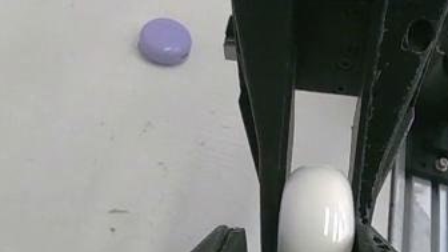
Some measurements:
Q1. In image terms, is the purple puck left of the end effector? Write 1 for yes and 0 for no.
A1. 1

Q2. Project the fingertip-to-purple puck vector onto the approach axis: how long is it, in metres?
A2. 0.333

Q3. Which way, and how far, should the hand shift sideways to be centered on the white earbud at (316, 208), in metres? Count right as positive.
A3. 0.005

